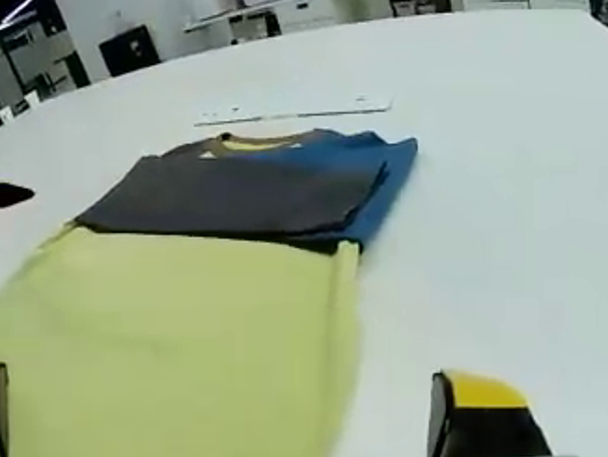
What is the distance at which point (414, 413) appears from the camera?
0.17m

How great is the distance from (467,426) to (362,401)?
4.30 inches

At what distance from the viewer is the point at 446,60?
0.54m

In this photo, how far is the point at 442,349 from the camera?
0.636 feet

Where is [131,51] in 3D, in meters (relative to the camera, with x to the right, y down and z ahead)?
(-1.178, -1.252, 2.361)

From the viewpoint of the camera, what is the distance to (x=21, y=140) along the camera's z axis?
91.1 cm

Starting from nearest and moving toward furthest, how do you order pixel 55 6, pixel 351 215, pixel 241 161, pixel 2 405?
pixel 2 405, pixel 351 215, pixel 241 161, pixel 55 6

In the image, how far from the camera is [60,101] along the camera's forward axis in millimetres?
1294

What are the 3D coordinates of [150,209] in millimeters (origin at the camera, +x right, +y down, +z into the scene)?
(-152, -17, 369)

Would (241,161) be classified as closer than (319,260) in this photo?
No

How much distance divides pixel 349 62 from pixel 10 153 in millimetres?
894

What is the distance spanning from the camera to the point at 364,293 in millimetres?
239

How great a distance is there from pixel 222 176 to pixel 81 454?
0.942ft

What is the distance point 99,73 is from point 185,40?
2.803ft

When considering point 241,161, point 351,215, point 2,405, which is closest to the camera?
point 2,405

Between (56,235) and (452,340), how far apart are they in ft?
1.29

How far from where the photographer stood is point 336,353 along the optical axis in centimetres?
20.4

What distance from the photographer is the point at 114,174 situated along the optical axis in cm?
49.4

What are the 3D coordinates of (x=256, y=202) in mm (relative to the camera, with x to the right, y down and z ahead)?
(-41, -22, 334)

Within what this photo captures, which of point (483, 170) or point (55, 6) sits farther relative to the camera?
point (55, 6)

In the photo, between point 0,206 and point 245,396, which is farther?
point 0,206

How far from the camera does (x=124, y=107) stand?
2.692ft

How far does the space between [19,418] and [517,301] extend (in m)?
0.32
